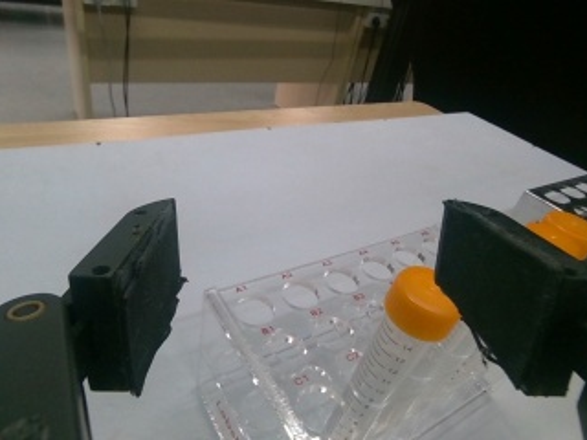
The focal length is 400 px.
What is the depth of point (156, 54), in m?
1.496
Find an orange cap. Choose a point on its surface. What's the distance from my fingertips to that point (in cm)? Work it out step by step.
Where the fingertips would meet: at (302, 227), depth ≈ 11.2 cm
Orange cap: at (420, 307), depth ≈ 10.6 cm
Ahead = object depth − fingertip depth = 10.6 − 11.2 = -0.6 cm
Right of the fingertips ≈ 3.1 cm
Down from the fingertips ≈ 2.1 cm
Total distance = √(ahead² + right² + down²) = √((-0.6)² + 3.1² + 2.1²) = 3.8 cm
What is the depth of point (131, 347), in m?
0.072
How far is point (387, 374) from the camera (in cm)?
13.2
